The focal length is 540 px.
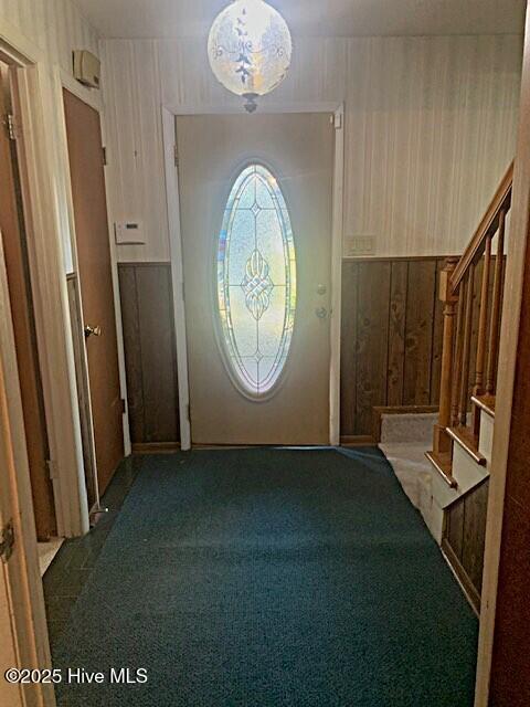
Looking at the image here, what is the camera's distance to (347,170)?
3121 mm

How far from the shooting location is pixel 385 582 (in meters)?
2.15

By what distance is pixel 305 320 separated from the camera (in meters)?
3.30

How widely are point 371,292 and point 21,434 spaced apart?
8.74 feet

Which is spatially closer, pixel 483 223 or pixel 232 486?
pixel 483 223

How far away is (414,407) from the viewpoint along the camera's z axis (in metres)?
3.44

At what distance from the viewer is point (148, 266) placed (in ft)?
10.6

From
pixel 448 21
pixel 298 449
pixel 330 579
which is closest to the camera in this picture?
pixel 330 579

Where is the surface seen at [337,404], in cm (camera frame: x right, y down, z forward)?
(46, 32, 339)

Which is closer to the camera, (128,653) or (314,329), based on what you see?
(128,653)

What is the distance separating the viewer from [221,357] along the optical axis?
3.33 m

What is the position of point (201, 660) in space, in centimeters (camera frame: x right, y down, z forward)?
(-21, 102, 178)

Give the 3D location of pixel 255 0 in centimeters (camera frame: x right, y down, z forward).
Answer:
(-3, -128, 195)

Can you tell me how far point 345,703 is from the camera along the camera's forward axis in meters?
1.62

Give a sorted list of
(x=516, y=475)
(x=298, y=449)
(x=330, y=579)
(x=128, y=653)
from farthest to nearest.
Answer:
(x=298, y=449) → (x=330, y=579) → (x=128, y=653) → (x=516, y=475)

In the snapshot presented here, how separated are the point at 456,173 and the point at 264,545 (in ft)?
7.69

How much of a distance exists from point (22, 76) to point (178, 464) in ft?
7.04

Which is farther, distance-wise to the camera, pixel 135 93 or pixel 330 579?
pixel 135 93

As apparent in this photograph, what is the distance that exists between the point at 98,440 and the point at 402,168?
7.55 ft

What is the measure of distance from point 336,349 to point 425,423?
75cm

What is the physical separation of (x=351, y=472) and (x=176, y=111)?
7.51 feet

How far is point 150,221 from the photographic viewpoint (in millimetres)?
3168

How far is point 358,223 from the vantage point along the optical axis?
126 inches
